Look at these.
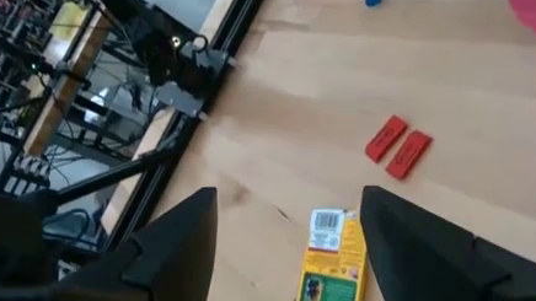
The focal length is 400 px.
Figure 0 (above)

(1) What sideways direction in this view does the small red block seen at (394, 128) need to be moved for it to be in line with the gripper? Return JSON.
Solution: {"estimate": "left"}
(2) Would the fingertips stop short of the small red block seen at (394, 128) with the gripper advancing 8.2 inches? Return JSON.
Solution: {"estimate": true}
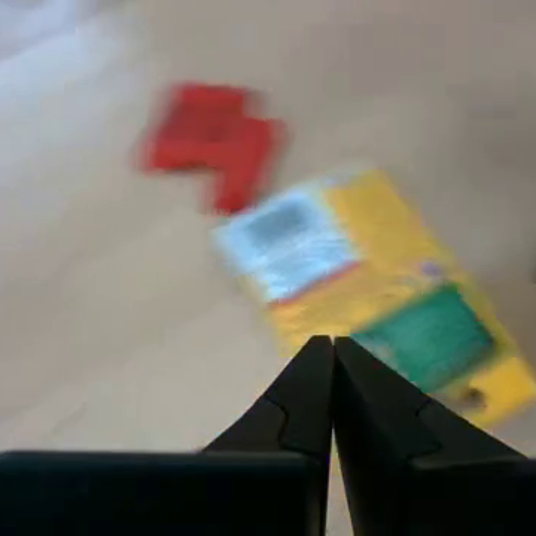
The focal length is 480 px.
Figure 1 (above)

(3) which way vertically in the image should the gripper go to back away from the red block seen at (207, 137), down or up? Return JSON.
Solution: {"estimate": "down"}
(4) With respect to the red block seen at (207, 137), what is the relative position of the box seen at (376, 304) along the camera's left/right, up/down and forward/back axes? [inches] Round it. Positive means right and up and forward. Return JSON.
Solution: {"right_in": 3, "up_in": -3, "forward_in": -2}
